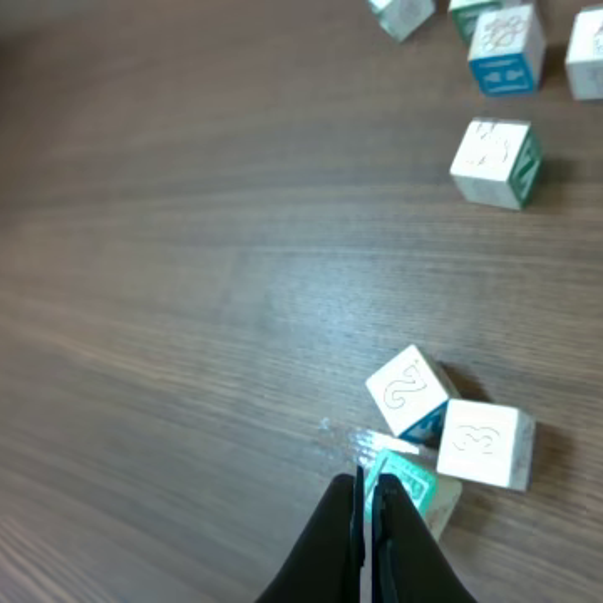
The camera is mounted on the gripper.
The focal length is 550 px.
**Question:** Of the two sideways gaps around the green-faced cube near (x=499, y=153), is the gap to the left border the larger one?
**Answer:** yes

**Question:** Where would the green-faced cube near (x=499, y=153) land, top or bottom, once the image is given a quarter-turn clockwise?
**Answer:** bottom

